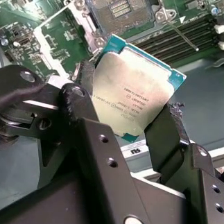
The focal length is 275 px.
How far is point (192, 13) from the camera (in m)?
0.289
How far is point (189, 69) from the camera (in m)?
0.322
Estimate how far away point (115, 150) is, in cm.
8.5
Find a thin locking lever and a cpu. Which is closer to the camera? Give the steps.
Thin locking lever: at (190, 42), depth ≈ 30.5 cm
Cpu: at (139, 95), depth ≈ 14.6 cm
Depths: 14.6 < 30.5
Closer: cpu
